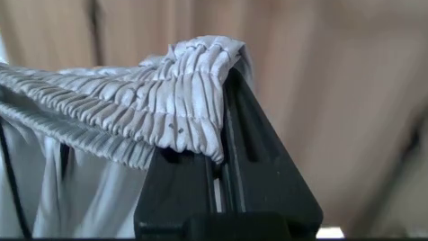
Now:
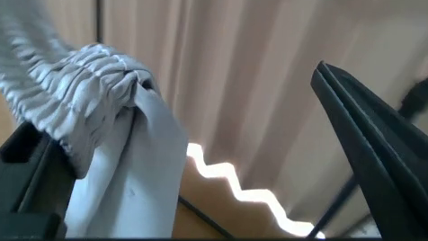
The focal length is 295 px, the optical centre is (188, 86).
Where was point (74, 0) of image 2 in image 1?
[71, 43]
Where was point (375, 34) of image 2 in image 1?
[372, 52]
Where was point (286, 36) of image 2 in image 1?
[285, 61]
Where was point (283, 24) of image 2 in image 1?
[281, 50]
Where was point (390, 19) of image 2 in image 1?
[385, 36]
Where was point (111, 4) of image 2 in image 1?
[109, 46]
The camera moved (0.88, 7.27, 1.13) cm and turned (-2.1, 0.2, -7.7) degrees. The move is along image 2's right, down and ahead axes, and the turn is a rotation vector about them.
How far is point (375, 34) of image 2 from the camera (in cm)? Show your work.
In image 1: (372, 52)
Lens distortion: small
With the camera's turn undone = (372, 52) rotated by (2.1, -0.2, 7.7) degrees = (375, 66)
Shift in y = 66 - 34 = 32 px
Pixels from centre = 66 - 86 = -20 px
Depth = (focal length * move down - pixels from centre * move ahead) / shift = (295 * 7.27 - (-20) * 1.13) / 32 = (2144.65 - (-22.6)) / 32 = 2167.25 / 32 = 67.7 cm
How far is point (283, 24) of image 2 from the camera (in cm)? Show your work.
In image 1: (281, 50)
Lens distortion: small
With the camera's turn undone = (281, 50) rotated by (2.1, -0.2, 7.7) degrees = (285, 52)
Shift in y = 52 - 24 = 28 px
Pixels from centre = 52 - 86 = -34 px
Depth = (focal length * move down - pixels from centre * move ahead) / shift = (295 * 7.27 - (-34) * 1.13) / 28 = (2144.65 - (-38.42)) / 28 = 2183.07 / 28 = 78.0 cm
